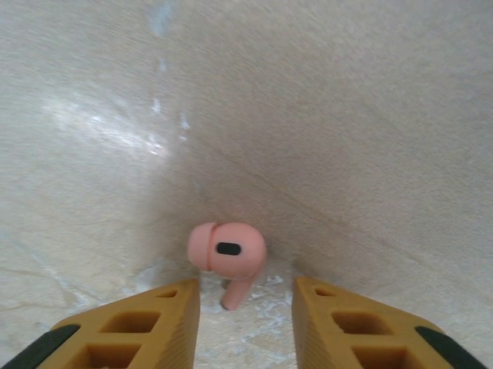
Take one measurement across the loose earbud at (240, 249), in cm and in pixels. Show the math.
Physical size ≈ 1.6 cm
Endpoints: (213, 270), (260, 235)
Size in pixels = √((260 - 213)² + (270 - 235)²) = 59 px
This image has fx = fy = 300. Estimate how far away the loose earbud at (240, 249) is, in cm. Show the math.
Distance from the camera = focal length × physical size / size in pixels = 300 × 1.6 / 59 = 8.1 cm
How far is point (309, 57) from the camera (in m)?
0.069
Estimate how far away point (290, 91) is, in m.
0.073
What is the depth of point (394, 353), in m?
0.059
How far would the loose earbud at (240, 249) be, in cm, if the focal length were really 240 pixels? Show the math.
Distance from the camera = focal length × physical size / size in pixels = 240 × 1.6 / 59 = 6.5 cm
